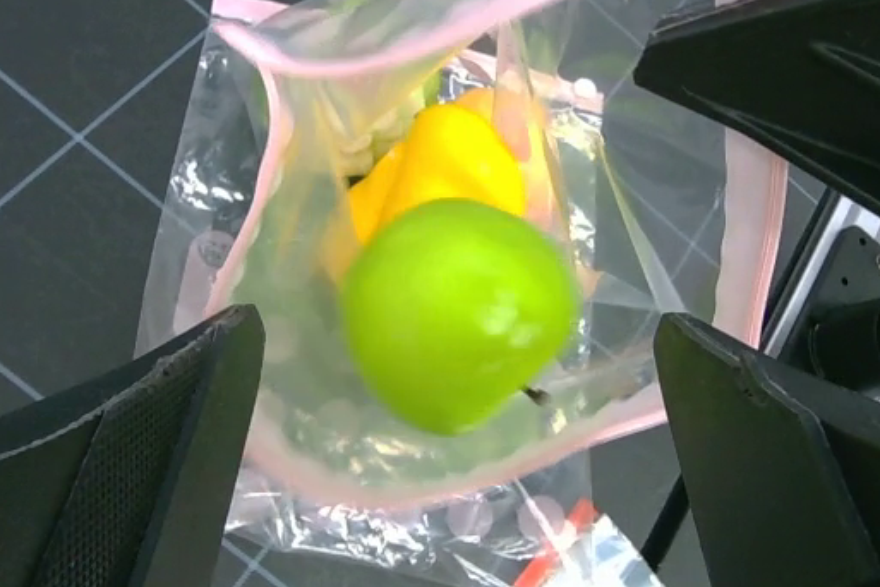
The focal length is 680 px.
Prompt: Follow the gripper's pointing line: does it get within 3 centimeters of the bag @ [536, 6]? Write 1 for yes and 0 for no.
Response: 0

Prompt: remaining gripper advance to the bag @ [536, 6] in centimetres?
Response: Approx. 2.9 centimeters

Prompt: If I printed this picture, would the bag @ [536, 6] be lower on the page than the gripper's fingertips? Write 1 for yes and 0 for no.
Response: 0

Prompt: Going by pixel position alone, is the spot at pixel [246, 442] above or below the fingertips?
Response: Below

